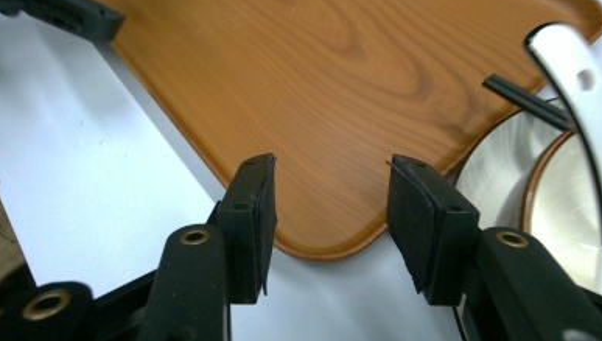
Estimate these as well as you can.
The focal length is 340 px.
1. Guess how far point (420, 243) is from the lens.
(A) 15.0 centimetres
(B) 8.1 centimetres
B
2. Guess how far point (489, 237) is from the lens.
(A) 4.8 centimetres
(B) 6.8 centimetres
B
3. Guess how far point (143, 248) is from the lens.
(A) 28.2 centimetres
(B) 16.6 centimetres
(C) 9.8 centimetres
B
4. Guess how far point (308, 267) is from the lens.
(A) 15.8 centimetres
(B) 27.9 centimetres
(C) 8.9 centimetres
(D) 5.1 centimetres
A
